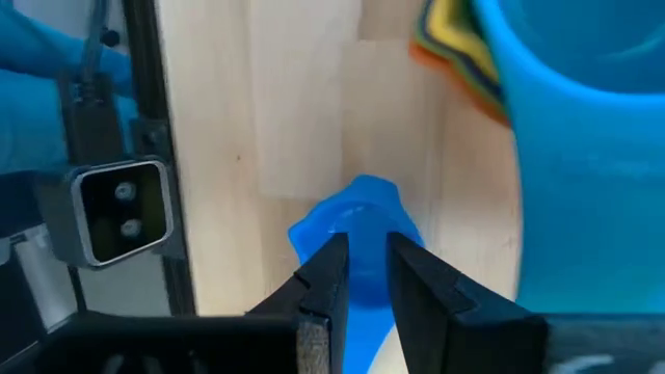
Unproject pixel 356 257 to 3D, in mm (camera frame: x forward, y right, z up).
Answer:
(149, 8, -30)

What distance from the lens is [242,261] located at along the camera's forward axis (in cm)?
18.6

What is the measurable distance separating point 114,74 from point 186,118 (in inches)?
1.48

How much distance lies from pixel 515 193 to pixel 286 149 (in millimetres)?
102

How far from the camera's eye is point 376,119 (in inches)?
5.69

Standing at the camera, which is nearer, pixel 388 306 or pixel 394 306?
pixel 394 306

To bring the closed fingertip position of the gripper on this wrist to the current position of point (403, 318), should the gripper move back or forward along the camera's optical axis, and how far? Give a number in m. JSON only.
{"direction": "back", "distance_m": 0.023}

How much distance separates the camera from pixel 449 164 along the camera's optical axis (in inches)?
5.49

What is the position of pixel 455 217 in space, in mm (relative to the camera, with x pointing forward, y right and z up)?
(144, 50, -13)

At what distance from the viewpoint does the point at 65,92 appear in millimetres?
143

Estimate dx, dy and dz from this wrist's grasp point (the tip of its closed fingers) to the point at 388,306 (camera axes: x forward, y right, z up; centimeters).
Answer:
(3.2, 1.0, -3.1)

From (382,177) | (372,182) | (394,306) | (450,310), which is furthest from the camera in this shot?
(382,177)

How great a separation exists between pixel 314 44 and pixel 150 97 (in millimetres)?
95

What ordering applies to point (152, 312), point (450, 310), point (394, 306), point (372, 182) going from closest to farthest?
point (450, 310)
point (394, 306)
point (372, 182)
point (152, 312)

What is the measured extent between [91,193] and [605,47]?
0.20m

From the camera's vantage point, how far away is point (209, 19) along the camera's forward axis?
15.8 centimetres

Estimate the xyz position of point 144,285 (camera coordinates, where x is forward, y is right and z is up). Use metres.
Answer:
(0.216, -0.125, -0.063)

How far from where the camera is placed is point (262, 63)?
0.15 m

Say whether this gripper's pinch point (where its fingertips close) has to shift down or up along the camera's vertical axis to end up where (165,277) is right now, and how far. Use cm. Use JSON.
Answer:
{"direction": "down", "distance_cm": 3.7}

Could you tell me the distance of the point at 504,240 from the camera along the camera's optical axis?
14.0cm

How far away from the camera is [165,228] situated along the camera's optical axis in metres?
0.18

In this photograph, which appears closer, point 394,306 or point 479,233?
point 394,306

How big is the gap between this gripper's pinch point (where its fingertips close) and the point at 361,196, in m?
0.03

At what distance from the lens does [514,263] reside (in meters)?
0.14

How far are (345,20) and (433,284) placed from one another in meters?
0.11

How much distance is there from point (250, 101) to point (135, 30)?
73mm
